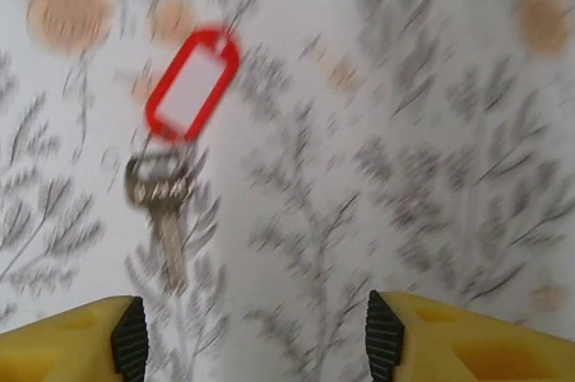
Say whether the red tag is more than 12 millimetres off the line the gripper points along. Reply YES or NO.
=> YES
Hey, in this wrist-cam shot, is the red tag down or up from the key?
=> up
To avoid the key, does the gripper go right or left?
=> right
